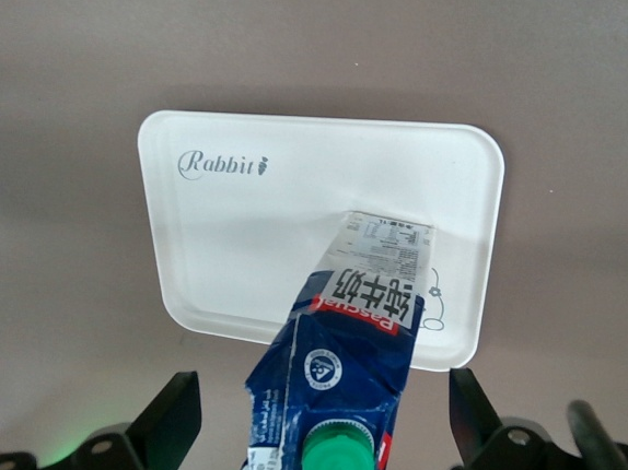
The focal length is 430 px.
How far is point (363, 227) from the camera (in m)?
0.32
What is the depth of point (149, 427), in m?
0.11
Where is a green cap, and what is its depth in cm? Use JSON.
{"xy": [339, 453], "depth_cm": 16.2}
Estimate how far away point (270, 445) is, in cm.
16.6
